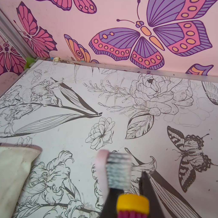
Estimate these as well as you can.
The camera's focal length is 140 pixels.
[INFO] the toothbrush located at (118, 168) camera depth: 0.077 m.
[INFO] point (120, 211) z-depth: 0.066 m.
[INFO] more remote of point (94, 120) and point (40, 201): Point (94, 120).
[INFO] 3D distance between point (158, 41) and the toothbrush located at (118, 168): 0.300 m.
